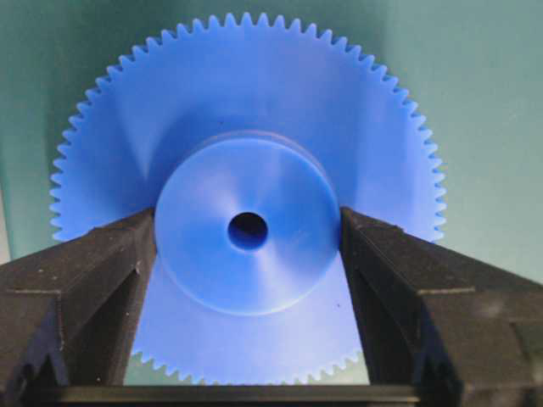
Prompt: Which is the closer of the two, the surface at (449, 142) or the surface at (474, 394)?
Response: surface at (474, 394)

Prompt: Find the distance between the large gear at (247, 152) and the camera. Measure in millimeters. No need to be exact. Digits only.
Response: 149

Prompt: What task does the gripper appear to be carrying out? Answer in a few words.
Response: Gripping a gear by its hub

Prompt: Guess how far the surface at (215, 42) is from the lens. Measure in millimeters. No need to be exact. Digits only.
Response: 158

Prompt: What's the camera depth reading for the surface at (181, 114)? Measure in millimeters. No need to be exact. Digits only.
Response: 160

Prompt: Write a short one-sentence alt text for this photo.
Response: A blue toothed gear with a raised round hub sits between two dark gripper fingers above a green surface.

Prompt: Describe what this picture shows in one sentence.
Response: Seen from above, a blue gear with fine teeth and a hole in its raised centre is held between the dark fingers of a gripper, with a greenish surface behind it.

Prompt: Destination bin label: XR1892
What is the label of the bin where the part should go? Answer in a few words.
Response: XR1892

